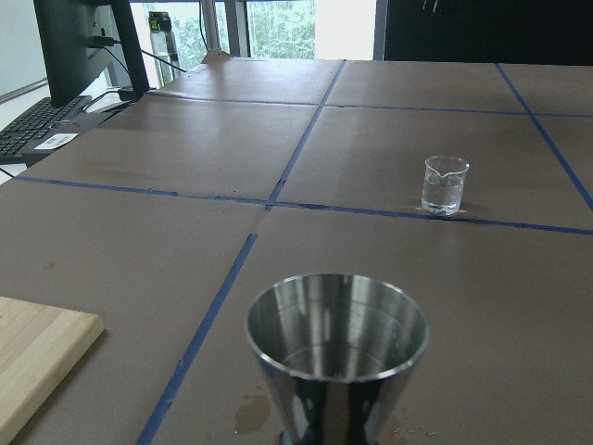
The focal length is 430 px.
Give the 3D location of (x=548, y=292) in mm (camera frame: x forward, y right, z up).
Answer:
(410, 239, -64)

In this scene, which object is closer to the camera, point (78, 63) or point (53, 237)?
point (53, 237)

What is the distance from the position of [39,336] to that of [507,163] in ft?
2.055

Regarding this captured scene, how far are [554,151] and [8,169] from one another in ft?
3.399

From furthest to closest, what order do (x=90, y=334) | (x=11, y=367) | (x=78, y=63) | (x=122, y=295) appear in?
1. (x=78, y=63)
2. (x=122, y=295)
3. (x=90, y=334)
4. (x=11, y=367)

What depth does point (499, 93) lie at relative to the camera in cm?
92.9

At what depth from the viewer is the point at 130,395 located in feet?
1.073

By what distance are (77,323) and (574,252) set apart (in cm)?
49.6

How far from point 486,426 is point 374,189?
34.6 centimetres

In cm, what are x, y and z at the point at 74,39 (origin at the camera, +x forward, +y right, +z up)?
(85.2, -44.1, 36.8)

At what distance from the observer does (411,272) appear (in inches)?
17.33

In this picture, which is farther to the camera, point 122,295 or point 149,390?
point 122,295

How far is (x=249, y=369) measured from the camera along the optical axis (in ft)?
1.132

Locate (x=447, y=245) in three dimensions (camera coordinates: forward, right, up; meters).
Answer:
(0.476, 0.166, -0.022)

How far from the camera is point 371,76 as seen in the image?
106.5 centimetres

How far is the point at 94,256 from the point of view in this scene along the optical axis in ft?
1.562

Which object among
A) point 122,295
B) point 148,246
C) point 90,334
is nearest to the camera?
point 90,334

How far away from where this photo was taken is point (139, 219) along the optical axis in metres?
0.539

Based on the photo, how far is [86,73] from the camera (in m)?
0.919

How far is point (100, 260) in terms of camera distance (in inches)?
18.48

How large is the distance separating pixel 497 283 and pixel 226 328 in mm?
264

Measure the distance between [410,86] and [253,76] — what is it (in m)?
0.389
